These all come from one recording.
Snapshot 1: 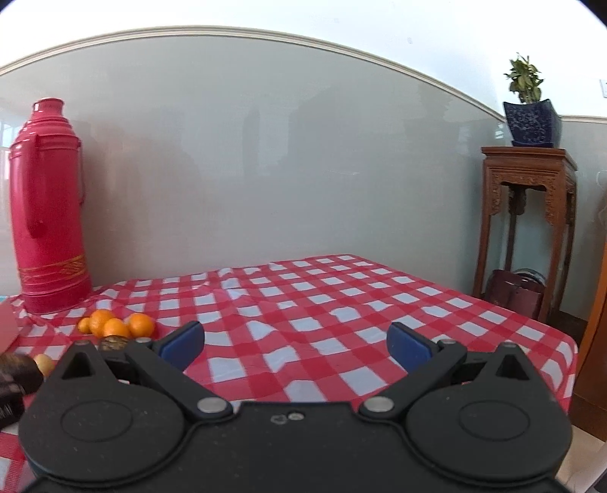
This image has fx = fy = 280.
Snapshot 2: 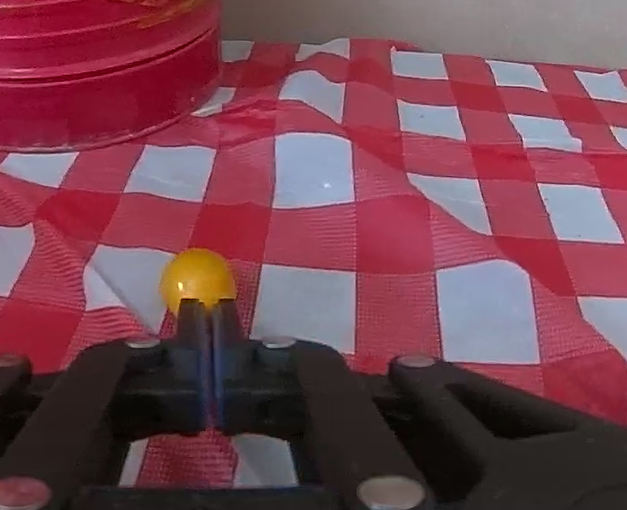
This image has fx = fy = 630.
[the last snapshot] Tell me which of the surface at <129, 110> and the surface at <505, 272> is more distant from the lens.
the surface at <129, 110>
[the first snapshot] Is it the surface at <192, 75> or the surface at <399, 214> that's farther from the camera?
the surface at <399, 214>
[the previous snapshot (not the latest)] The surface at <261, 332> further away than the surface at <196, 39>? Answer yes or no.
no
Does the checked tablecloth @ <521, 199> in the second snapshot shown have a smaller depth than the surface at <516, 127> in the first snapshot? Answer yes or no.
yes
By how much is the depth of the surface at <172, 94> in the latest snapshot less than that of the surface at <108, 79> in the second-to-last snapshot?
138 millimetres
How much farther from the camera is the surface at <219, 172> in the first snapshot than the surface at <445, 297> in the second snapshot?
345 millimetres
